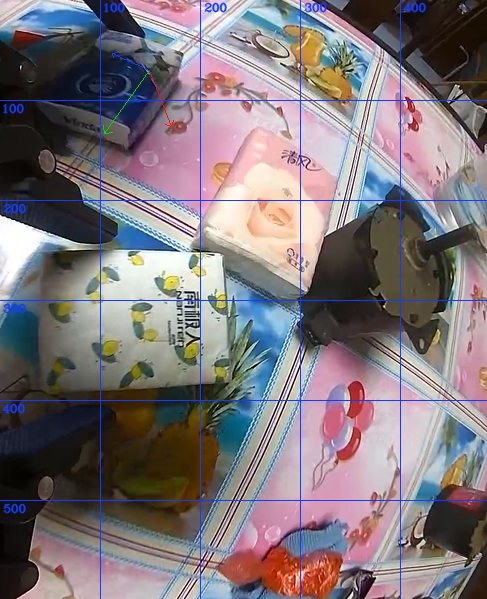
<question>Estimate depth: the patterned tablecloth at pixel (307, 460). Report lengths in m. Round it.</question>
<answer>about 0.16 meters</answer>
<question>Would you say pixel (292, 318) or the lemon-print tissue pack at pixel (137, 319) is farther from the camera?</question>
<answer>pixel (292, 318)</answer>
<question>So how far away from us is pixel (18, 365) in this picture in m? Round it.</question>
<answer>about 0.11 meters</answer>
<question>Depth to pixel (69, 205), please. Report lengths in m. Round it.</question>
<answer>about 0.08 meters</answer>
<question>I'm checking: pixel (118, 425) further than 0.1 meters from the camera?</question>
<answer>yes</answer>
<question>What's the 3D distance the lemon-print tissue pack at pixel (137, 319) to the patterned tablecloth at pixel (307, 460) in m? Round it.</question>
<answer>about 0.12 meters</answer>
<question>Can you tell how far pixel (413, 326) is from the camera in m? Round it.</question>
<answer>about 0.13 meters</answer>
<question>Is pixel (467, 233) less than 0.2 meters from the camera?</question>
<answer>yes</answer>
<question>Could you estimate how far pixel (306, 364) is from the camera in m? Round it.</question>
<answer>about 0.17 meters</answer>
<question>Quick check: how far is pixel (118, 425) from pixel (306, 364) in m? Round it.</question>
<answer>about 0.10 meters</answer>
